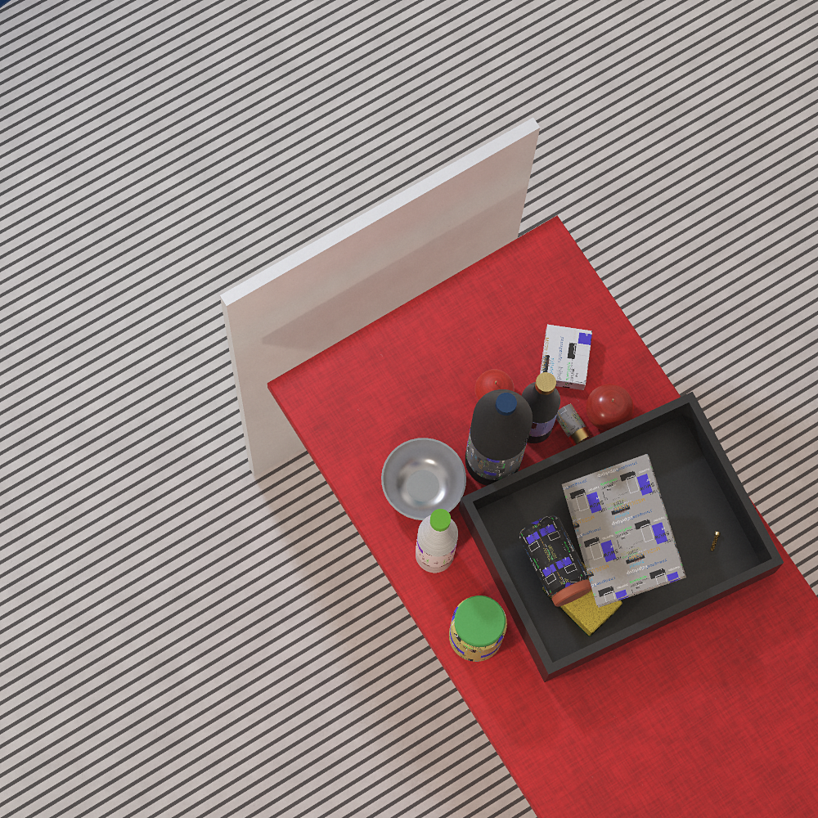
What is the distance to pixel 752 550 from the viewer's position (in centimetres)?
339.2

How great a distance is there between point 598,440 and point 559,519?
0.470 ft

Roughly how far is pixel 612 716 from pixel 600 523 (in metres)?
0.294

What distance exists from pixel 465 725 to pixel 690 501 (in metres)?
0.945

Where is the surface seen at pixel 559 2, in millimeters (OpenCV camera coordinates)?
(318, -859, 4607)

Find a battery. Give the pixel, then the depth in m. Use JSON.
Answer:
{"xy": [573, 424], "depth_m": 3.412}

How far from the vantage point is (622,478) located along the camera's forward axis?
3324 millimetres

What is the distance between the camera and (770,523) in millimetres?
4296

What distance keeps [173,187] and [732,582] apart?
65.89 inches

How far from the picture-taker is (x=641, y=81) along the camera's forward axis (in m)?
4.559

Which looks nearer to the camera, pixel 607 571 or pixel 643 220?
pixel 607 571

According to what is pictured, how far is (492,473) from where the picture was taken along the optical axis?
131.38 inches

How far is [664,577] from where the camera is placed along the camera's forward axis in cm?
324.7

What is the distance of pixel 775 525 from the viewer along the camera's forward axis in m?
4.295

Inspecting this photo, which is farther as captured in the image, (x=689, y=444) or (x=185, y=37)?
(x=185, y=37)

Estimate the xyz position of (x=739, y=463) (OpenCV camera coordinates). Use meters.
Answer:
(0.656, 0.108, 4.329)

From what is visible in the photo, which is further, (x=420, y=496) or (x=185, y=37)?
(x=185, y=37)

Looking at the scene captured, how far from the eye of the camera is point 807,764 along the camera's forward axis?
330.3 centimetres
